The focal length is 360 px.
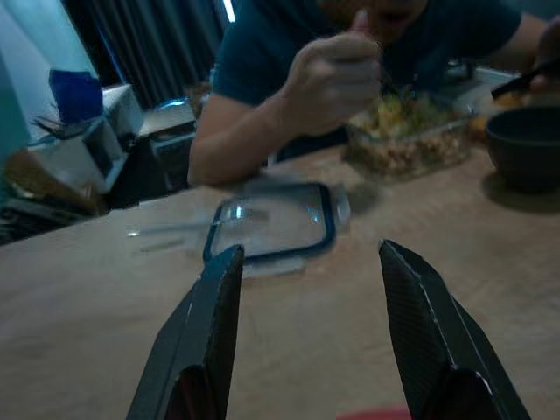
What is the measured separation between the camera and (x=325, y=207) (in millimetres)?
406

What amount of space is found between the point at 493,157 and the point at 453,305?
32.1cm

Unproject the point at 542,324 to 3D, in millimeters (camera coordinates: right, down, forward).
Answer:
(171, 77, 236)

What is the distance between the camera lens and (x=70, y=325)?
34.4cm

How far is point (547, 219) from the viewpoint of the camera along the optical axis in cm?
31.6

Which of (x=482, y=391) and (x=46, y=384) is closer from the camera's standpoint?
(x=482, y=391)

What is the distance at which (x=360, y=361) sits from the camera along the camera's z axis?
0.788 feet

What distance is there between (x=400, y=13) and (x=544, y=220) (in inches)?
13.49

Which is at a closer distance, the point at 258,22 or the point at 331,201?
the point at 331,201

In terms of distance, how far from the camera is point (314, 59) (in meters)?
0.319

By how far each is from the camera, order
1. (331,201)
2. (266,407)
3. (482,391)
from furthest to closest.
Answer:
(331,201) > (266,407) > (482,391)

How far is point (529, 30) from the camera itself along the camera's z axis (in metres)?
0.587

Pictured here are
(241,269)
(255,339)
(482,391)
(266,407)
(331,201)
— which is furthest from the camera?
(331,201)

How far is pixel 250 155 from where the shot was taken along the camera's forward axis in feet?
1.533

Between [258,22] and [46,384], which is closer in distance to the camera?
[46,384]

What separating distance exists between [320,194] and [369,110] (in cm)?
14.5

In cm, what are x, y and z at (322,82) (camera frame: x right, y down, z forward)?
(3.5, -11.2, 32.1)

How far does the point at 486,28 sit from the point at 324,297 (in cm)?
54.4

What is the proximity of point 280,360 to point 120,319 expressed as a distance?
169 millimetres

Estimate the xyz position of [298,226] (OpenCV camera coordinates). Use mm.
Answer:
(17, 20, 389)

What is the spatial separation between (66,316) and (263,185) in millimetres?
268

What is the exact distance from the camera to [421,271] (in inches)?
3.43

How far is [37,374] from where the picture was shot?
0.987 feet
